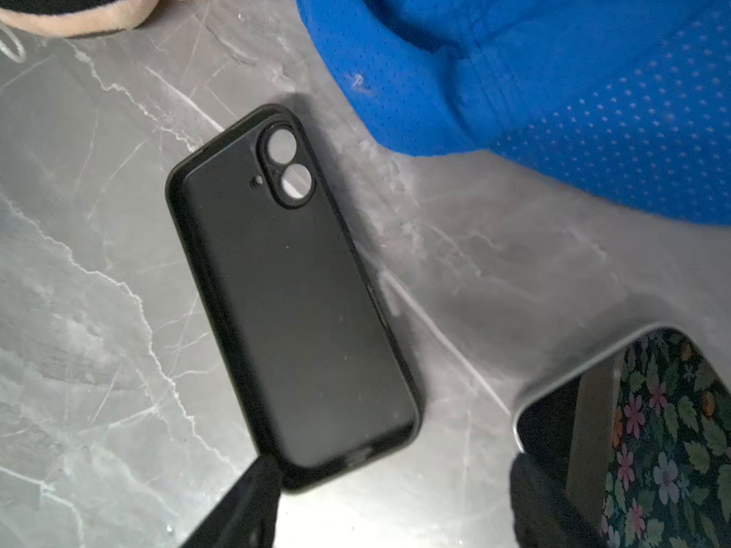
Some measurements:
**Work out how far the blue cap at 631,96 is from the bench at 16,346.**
approx. 30.4 centimeters

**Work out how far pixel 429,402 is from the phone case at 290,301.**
approx. 7.4 centimeters

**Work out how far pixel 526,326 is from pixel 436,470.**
approx. 6.7 centimeters

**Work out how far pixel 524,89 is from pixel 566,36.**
approx. 2.0 centimeters

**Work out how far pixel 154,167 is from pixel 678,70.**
approx. 22.2 centimeters

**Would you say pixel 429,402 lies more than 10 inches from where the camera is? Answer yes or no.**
no

